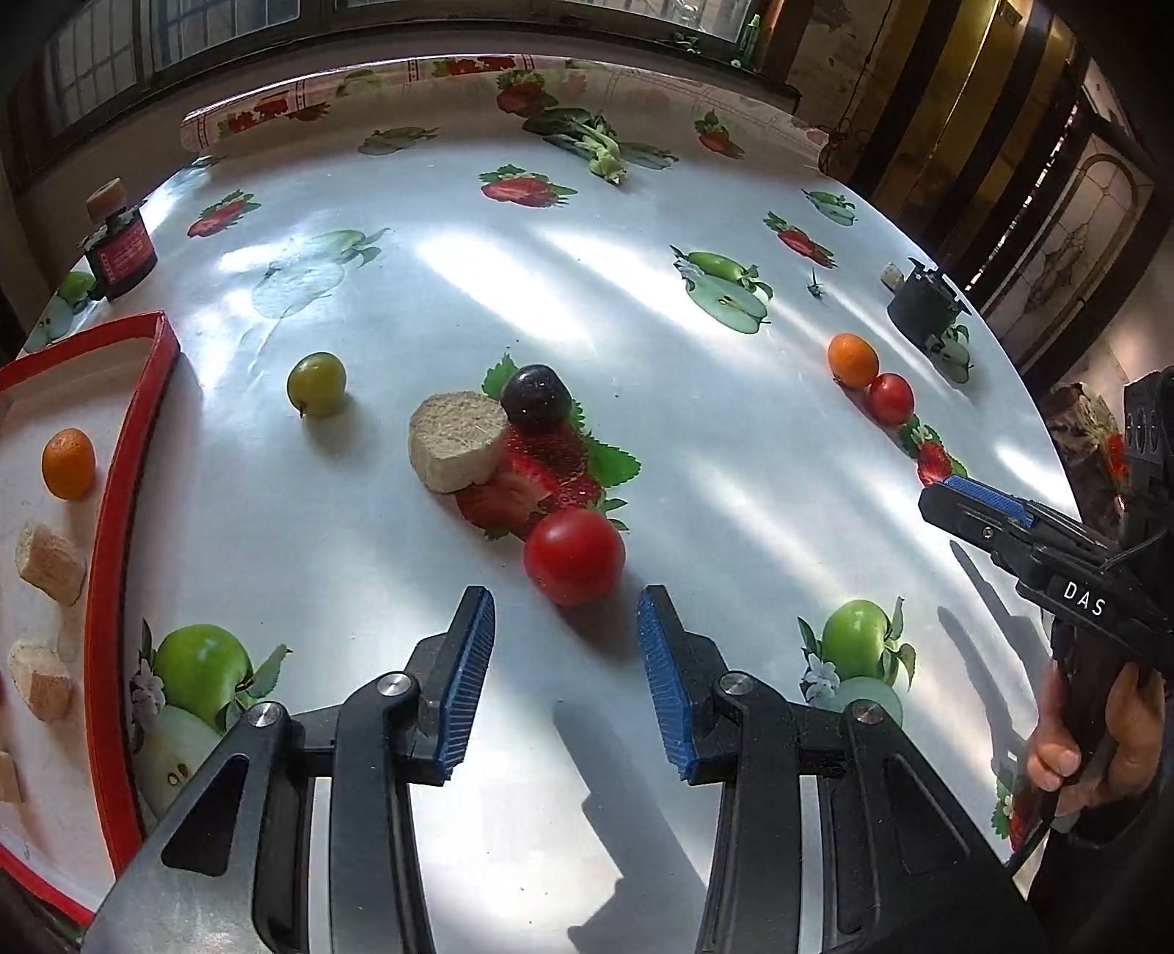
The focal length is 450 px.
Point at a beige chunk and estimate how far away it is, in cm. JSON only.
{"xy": [456, 450], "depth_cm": 14.6}
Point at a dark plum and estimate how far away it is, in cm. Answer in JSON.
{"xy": [536, 395], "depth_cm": 17.0}
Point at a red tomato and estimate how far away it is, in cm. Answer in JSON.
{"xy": [574, 556], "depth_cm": 13.8}
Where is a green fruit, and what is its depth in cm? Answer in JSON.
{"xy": [318, 384], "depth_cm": 16.2}
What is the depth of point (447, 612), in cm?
14.6
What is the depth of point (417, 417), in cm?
15.2
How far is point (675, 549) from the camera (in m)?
0.172
